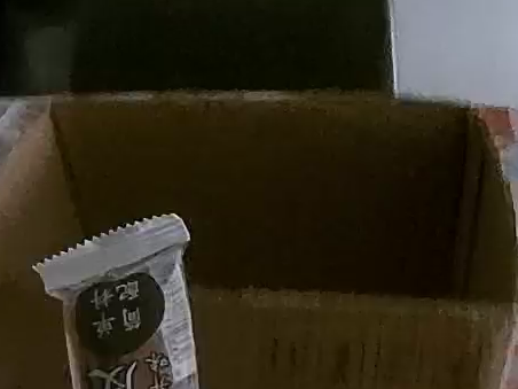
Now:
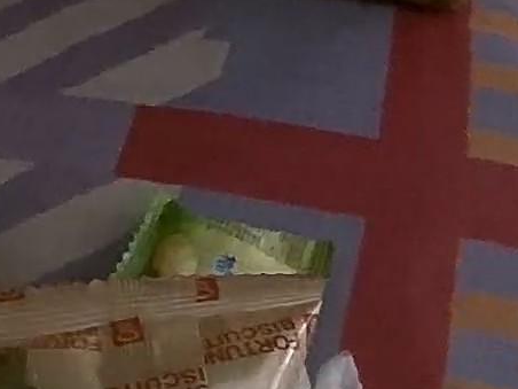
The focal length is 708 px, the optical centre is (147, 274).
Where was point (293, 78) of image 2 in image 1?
out of view
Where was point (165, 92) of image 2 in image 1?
out of view
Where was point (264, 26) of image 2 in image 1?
out of view
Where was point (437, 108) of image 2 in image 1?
out of view
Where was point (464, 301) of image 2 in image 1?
out of view
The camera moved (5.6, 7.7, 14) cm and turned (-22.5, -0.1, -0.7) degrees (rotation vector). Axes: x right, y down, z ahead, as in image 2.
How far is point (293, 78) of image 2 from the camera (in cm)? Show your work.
In image 1: out of view, so can't triangulate
Depth: about 19.6 cm
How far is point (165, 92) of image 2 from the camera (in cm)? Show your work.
In image 1: out of view, so can't triangulate
Depth: about 20.1 cm
